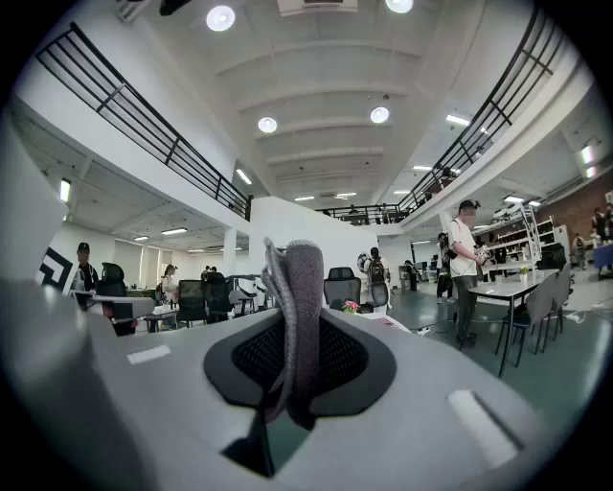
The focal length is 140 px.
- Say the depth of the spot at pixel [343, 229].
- 165.8 in
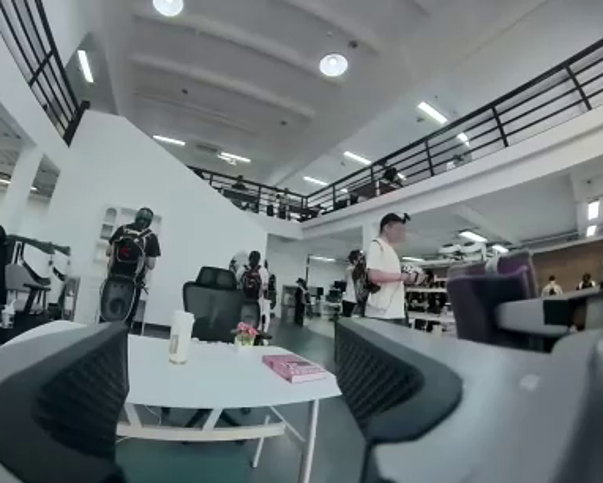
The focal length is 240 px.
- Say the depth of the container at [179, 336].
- 30.3 in
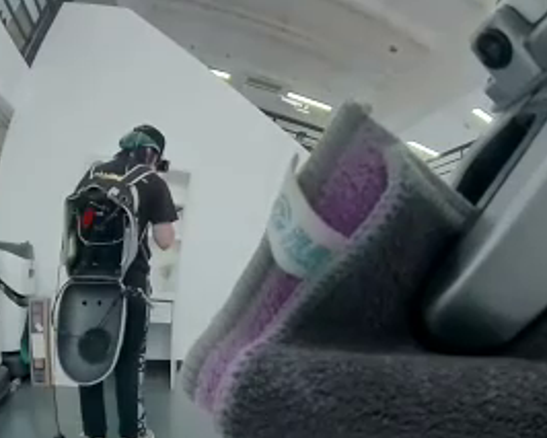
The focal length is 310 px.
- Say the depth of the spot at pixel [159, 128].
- 126.1 in
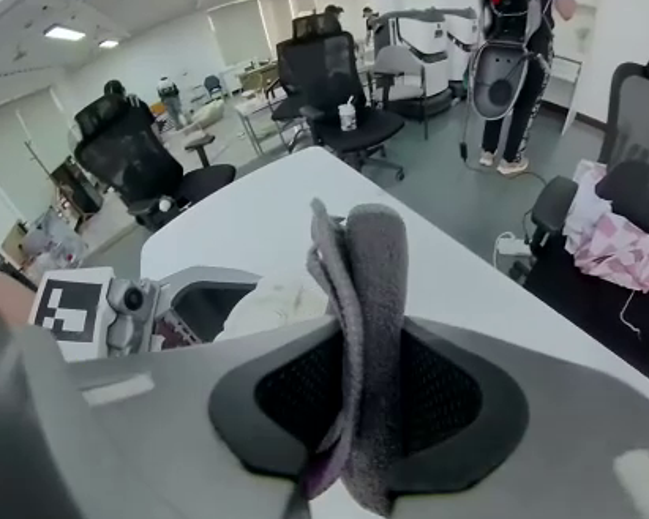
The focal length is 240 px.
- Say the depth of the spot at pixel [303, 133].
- 98.1 in
